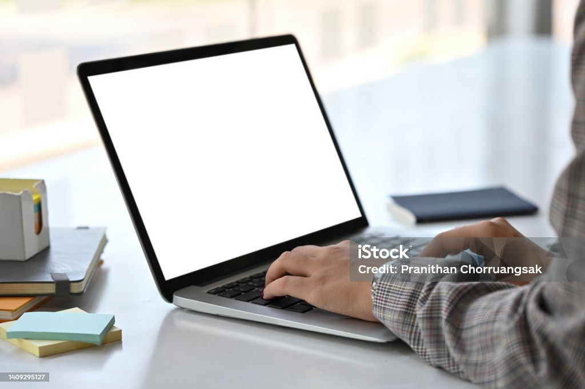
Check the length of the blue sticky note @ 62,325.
8 cm
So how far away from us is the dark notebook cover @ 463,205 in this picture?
127 cm
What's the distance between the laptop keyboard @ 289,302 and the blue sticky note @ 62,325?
19 cm
